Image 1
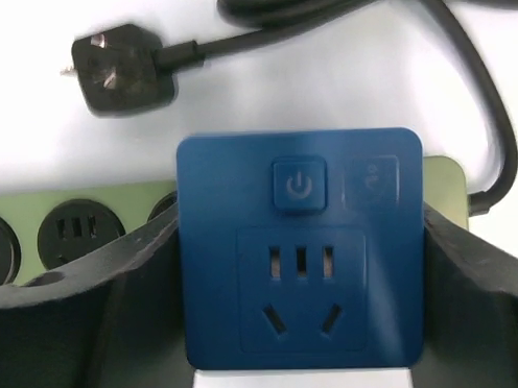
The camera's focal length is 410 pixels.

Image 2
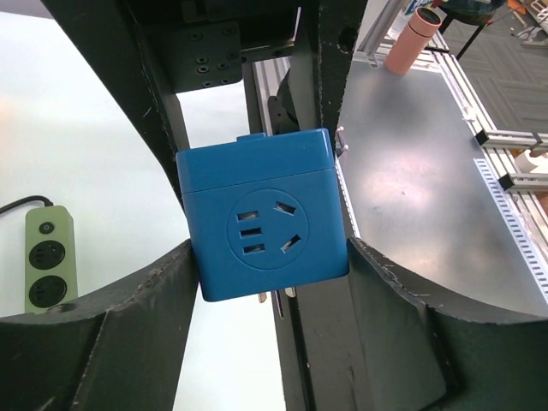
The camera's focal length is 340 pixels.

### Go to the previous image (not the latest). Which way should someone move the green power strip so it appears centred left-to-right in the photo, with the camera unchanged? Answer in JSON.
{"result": "right"}

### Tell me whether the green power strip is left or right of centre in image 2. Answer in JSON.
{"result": "left"}

